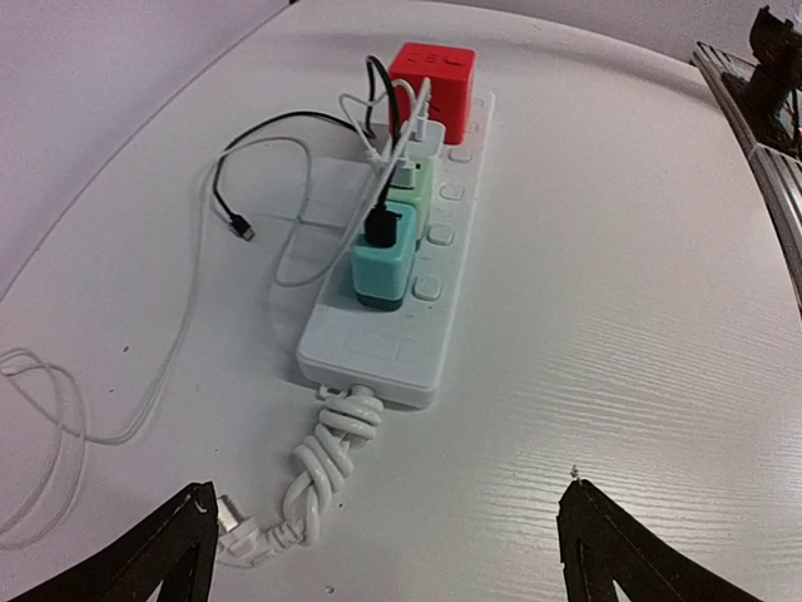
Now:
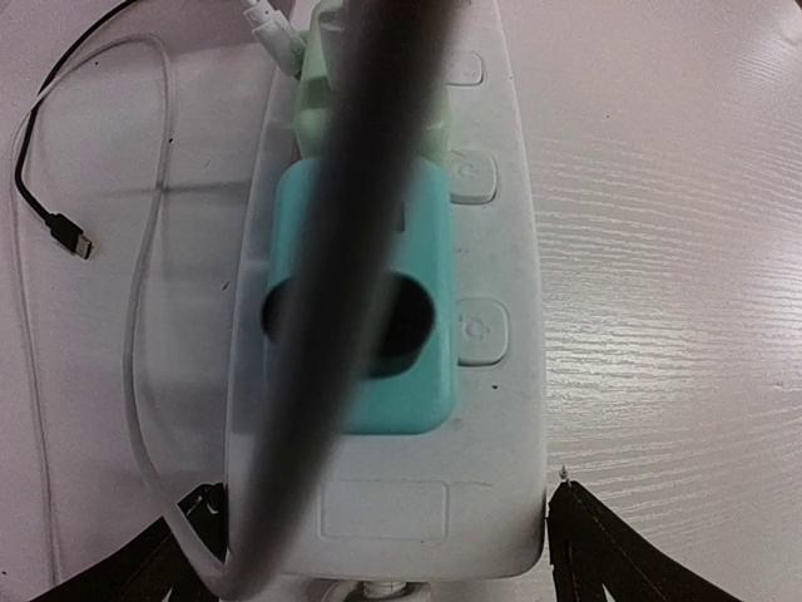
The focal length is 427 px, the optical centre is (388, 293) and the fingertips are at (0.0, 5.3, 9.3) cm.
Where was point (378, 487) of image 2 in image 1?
[374, 329]
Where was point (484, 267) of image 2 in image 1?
[437, 266]
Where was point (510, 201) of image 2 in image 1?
[456, 246]
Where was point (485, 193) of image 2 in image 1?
[445, 240]
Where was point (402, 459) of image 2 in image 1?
[384, 324]
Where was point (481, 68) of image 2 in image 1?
[462, 192]
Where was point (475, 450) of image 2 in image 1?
[415, 328]
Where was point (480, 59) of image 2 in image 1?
[463, 188]
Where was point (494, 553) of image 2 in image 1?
[414, 372]
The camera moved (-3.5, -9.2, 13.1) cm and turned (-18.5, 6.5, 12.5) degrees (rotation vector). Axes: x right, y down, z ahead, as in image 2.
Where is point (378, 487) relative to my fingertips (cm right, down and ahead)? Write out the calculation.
Match in image 1: (374, 329)
Lens distortion: small
Corrected for the turn = (374, 329) rotated by (18.5, -6.5, -12.5) degrees = (317, 197)
Shift in y = 197 - 487 = -290 px
Pixels from centre = 197 - 293 = -96 px
Depth = (focal length * move down - pixels from centre * move ahead) / shift = (427 * (-9.2) - (-96) * 13.1) / (-290) = (-3928.4 - (-1257.6)) / (-290) = -2670.8 / (-290) = 9.2 cm
Right of the camera ≈ -0.2 cm
Down from the camera ≈ 4.5 cm
From the fingertips = (right, down, depth) - fingertips = (-0.2, 4.5, 9.2) - (0.0, 5.3, 9.3) = (-0.2, -0.8, -0.1) cm
Is that point where the fingertips would close? yes
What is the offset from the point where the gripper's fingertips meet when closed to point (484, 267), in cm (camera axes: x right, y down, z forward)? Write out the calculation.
Match in image 1: (437, 266)
Lens distortion: small
Corrected for the turn = (437, 266) rotated by (18.5, -6.5, -12.5) degrees = (367, 115)
Shift in y = 115 - 267 = -152 px
Pixels from centre = 115 - 293 = -178 px
Depth = (focal length * move down - pixels from centre * move ahead) / shift = (427 * (-9.2) - (-178) * 13.1) / (-152) = (-3928.4 - (-2331.8)) / (-152) = -1596.6 / (-152) = 10.5 cm
Right of the camera = (x - centre x) * depth / focal length = (484 - 388) * 10.5 / 427 = 2.4 cm
Down from the camera = (y - centre y) * depth / focal length = (267 - 293) * 10.5 / 427 = -0.6 cm
From the fingertips = (right, down, depth) - fingertips = (2.4, -0.6, 10.5) - (0.0, 5.3, 9.3) = (2.4, -5.9, 1.2) cm
Is that point where the fingertips would close? no
